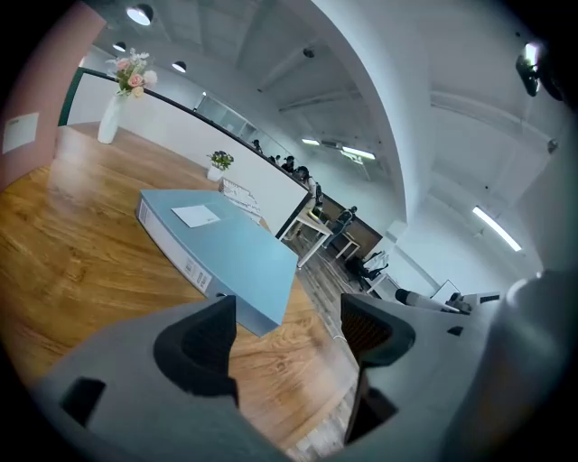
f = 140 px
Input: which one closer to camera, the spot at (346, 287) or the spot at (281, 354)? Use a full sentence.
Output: The nearer to the camera, of the spot at (346, 287) and the spot at (281, 354), is the spot at (281, 354).
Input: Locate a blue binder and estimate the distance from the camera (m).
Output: (227, 248), 0.22 metres
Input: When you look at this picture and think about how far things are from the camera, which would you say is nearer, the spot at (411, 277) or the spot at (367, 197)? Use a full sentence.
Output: Depth-wise, of the spot at (411, 277) and the spot at (367, 197), the nearer is the spot at (411, 277).
